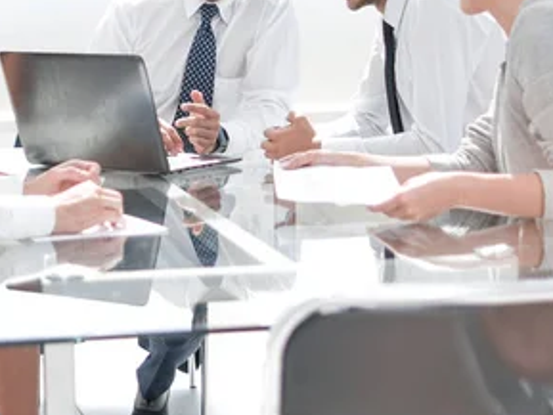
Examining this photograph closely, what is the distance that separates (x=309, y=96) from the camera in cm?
573

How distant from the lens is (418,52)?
3458 mm

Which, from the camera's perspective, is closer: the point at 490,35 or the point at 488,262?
the point at 488,262

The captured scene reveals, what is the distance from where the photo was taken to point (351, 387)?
1.62 m

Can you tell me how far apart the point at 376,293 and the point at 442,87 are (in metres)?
1.92

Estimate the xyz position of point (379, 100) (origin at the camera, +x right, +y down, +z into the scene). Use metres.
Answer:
(0.27, -0.28, 3.73)

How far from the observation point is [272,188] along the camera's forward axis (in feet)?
9.80

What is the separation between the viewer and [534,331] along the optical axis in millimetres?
1643

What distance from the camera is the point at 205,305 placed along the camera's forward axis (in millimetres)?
1896

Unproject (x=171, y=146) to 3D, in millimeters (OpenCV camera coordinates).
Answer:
(-250, -145, 3334)

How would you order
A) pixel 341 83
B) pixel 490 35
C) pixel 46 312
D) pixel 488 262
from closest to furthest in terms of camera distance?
pixel 46 312 < pixel 488 262 < pixel 490 35 < pixel 341 83

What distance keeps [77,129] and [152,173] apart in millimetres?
193

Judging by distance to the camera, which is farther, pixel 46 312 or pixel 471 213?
pixel 471 213

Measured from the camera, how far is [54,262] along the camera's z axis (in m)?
2.16

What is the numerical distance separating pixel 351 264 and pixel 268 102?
1.54 meters

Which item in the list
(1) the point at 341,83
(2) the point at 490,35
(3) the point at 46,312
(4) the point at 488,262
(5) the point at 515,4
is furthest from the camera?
(1) the point at 341,83

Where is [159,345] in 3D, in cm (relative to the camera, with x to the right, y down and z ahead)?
(-31, 36, 371)

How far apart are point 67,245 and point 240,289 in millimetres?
423

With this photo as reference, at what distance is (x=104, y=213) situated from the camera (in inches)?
94.2

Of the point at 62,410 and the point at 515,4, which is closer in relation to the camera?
the point at 62,410

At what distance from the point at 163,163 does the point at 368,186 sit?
0.58 metres

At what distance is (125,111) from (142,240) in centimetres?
68

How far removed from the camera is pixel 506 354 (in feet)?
5.41
